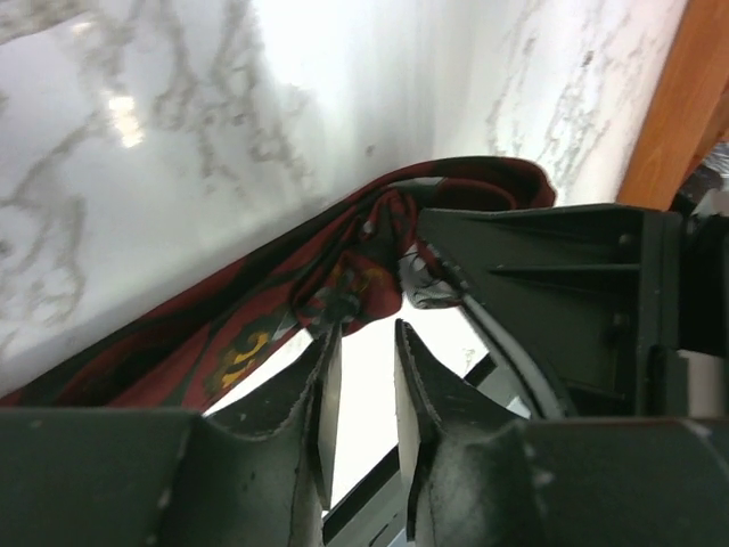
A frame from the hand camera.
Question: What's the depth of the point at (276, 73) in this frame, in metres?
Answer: about 0.13 metres

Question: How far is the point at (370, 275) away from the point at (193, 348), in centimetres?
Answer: about 7 centimetres

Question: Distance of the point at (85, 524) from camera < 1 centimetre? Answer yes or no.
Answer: no

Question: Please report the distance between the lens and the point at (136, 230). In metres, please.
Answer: about 0.12 metres

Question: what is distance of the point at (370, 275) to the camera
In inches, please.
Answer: about 7 inches

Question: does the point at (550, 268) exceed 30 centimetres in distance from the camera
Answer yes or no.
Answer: no

